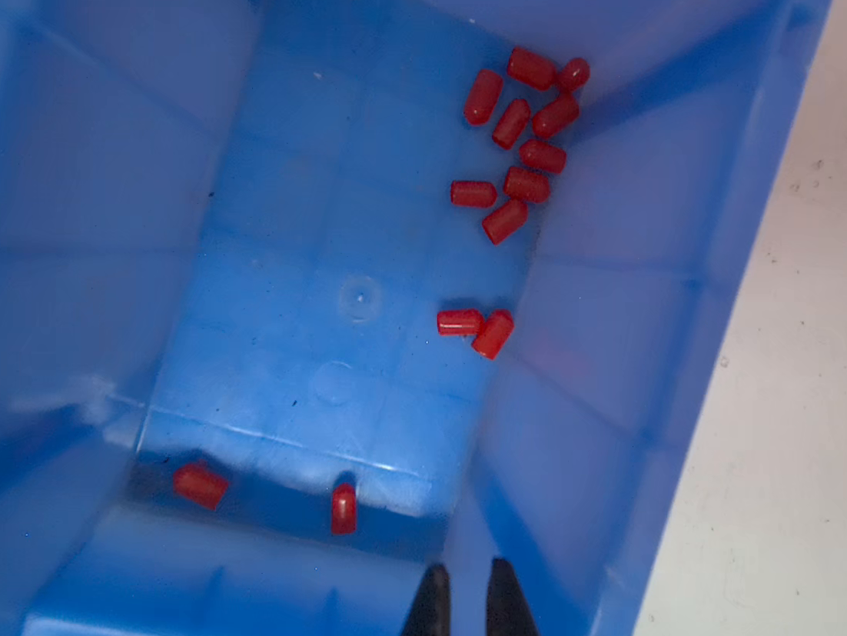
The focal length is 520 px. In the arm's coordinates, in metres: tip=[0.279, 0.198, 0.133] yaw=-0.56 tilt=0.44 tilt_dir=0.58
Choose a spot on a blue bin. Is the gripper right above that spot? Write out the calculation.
Blue bin: pixel (184, 249)
Where the gripper would land: (419, 405)
Offset right in the image ≈ -0.084 m
Offset up in the image ≈ 0.059 m
Image right, in the arm's axes = (cos(yaw), sin(yaw)) = (cos(-0.56), sin(-0.56)) = (0.847, -0.531)
Image up, in the arm's axes = (-sin(yaw), cos(yaw)) = (0.531, 0.847)
Move = offset right × image right + offset up × image up = -0.084 × (0.847, -0.531) + 0.059 × (0.531, 0.847) = (-0.040, 0.095) m
Goal = tip + move = (0.279, 0.198) + (-0.040, 0.095) = (0.239, 0.293) m
Distance to move = √((-0.040)² + 0.095²) = 0.103 m
Lined up (within 0.02 m)? 0.103 ≥ 0.02, so no
